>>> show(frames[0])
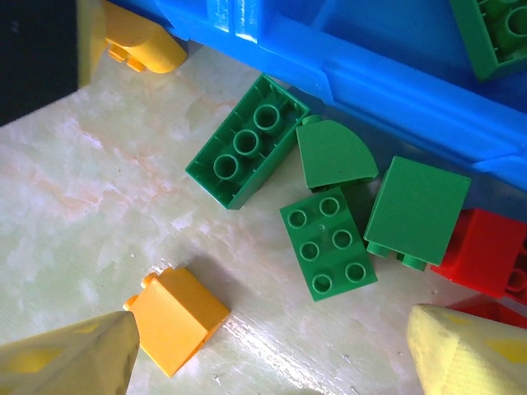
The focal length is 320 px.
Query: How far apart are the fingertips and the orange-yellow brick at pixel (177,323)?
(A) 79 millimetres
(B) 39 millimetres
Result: (A) 79 millimetres
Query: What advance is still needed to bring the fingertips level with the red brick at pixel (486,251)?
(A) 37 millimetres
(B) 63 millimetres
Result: (A) 37 millimetres
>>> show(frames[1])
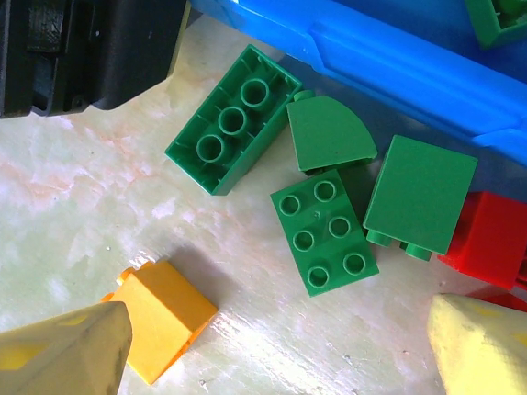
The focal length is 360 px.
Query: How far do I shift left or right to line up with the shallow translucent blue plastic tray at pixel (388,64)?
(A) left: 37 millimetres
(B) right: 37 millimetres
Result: (B) right: 37 millimetres
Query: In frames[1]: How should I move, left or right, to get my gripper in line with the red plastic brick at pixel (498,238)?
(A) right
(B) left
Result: (A) right
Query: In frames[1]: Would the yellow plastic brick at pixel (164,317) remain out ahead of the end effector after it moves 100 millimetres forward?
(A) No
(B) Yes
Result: (A) No
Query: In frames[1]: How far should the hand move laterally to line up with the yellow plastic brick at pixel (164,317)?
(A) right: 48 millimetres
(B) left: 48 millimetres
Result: (B) left: 48 millimetres
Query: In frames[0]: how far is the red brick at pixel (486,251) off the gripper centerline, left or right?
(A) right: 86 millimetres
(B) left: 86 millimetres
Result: (A) right: 86 millimetres
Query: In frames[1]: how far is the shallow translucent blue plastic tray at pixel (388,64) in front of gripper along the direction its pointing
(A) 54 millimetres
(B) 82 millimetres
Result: (A) 54 millimetres
